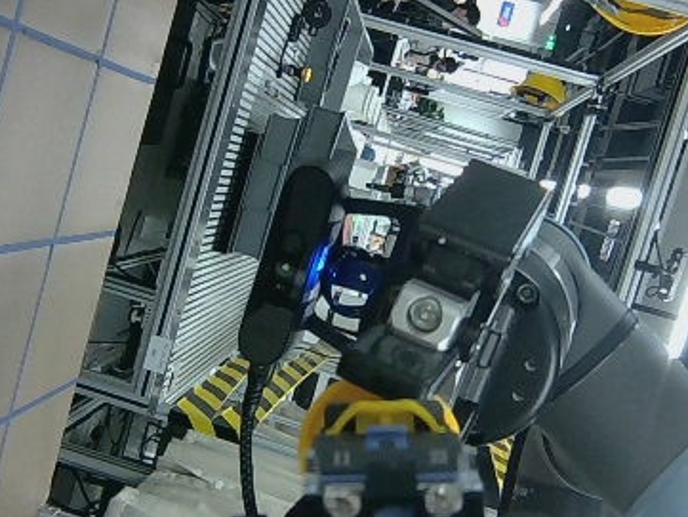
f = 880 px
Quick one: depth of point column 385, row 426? 20.1 cm
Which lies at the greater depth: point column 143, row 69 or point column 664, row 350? point column 143, row 69
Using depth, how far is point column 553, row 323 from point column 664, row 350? 15.5 cm
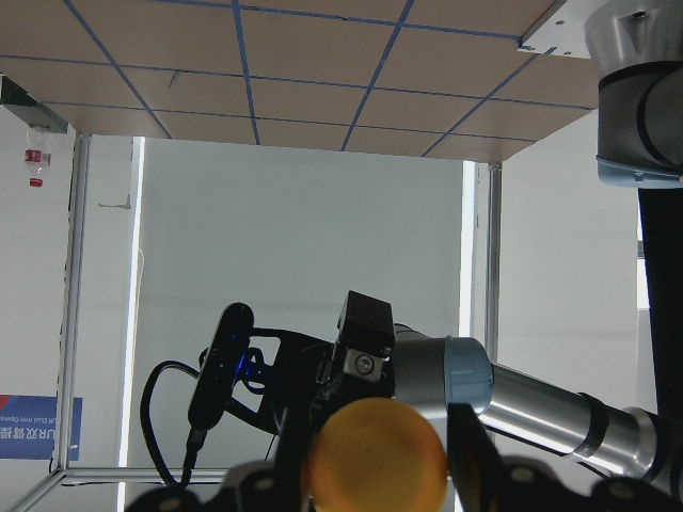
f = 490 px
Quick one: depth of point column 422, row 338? 46.6 cm
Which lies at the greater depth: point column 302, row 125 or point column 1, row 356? point column 1, row 356
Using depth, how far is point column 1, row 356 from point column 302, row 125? 181.8 cm
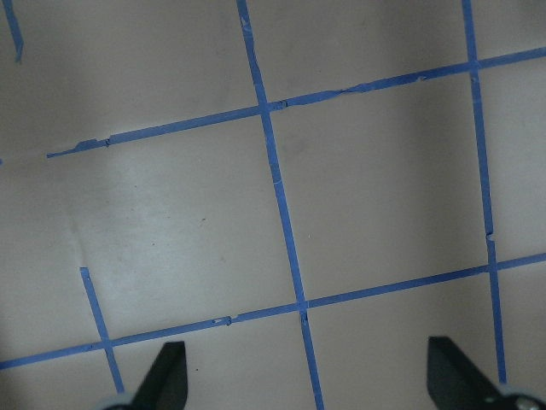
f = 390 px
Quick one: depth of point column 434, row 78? 43.9 cm
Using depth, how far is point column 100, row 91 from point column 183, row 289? 24.5 cm
